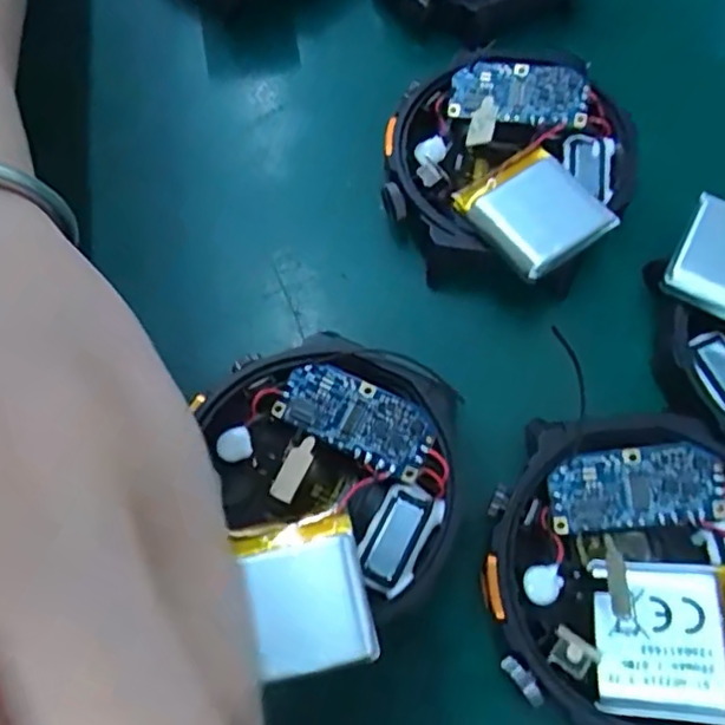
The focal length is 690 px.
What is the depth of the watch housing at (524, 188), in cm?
13.2
